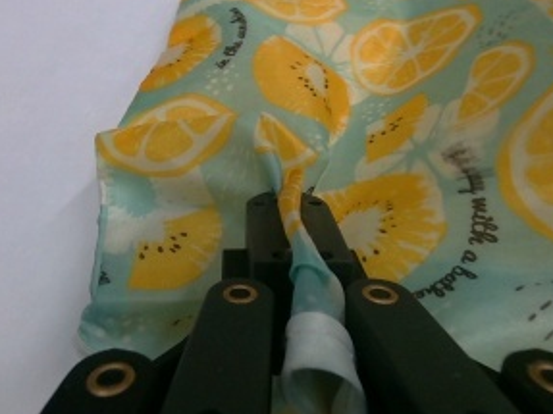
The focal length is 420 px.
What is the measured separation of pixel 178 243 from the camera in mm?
131

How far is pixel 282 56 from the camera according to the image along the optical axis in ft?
0.590

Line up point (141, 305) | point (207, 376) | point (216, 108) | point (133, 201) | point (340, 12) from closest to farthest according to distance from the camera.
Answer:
point (207, 376)
point (141, 305)
point (133, 201)
point (216, 108)
point (340, 12)

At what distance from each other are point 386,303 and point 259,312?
2.2cm

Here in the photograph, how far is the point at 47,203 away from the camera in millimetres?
161

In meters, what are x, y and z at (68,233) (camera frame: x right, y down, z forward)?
(-0.080, 0.010, 0.155)

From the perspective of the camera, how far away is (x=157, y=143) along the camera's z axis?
140mm

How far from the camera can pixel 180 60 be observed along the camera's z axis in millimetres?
182

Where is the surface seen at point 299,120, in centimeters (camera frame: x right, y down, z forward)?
(0.9, -3.4, 16.7)

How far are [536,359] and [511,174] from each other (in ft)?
0.284

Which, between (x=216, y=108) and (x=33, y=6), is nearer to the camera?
(x=216, y=108)

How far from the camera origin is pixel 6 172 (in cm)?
16.7

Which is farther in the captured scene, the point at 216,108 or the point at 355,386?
the point at 216,108

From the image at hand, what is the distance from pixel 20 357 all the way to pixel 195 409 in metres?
0.117

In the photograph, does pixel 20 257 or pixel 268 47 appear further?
pixel 268 47

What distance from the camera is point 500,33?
0.551 feet

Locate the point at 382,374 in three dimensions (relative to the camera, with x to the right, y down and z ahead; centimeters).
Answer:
(1.5, 2.4, 6.2)

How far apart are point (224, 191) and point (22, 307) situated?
0.084m

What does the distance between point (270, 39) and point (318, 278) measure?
13.6 centimetres

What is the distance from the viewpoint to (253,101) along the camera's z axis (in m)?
0.168

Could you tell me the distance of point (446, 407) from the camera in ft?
0.169

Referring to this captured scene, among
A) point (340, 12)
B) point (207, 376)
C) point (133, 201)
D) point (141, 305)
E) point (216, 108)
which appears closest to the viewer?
point (207, 376)
